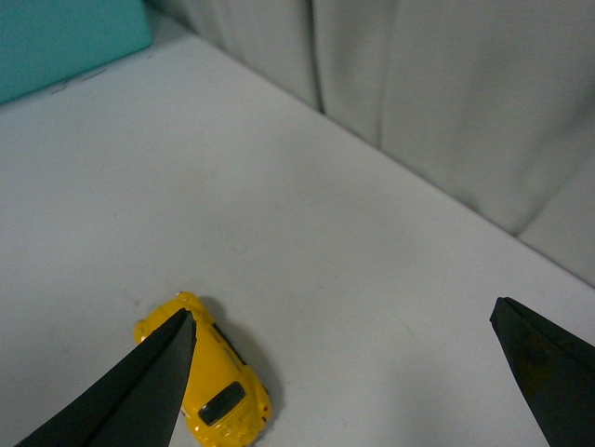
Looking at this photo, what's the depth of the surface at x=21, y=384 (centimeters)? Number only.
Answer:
24.4
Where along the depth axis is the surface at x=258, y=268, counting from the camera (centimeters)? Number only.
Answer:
29.2
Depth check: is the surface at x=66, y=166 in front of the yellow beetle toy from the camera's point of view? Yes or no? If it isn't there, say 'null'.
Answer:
no
